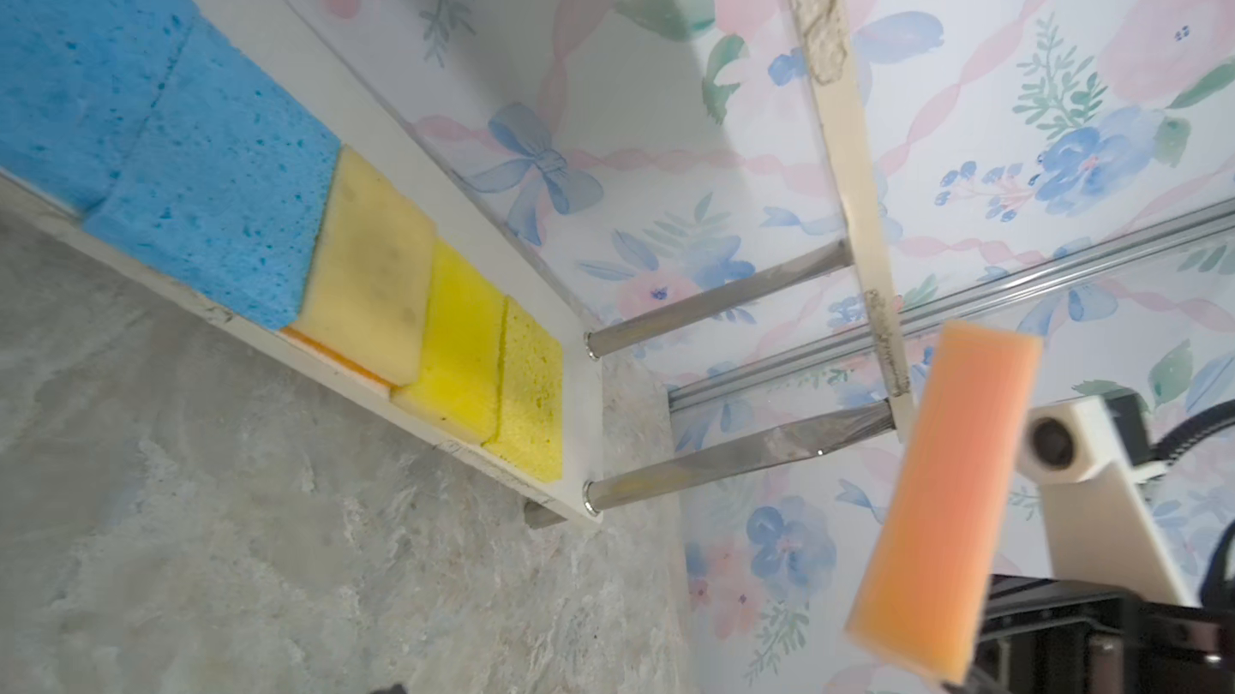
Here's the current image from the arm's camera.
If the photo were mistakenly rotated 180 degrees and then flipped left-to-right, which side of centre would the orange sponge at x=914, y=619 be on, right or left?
right
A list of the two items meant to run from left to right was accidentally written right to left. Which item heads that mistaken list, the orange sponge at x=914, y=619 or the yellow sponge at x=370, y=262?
the orange sponge
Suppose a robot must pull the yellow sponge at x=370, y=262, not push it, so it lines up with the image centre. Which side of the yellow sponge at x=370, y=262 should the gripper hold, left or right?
right
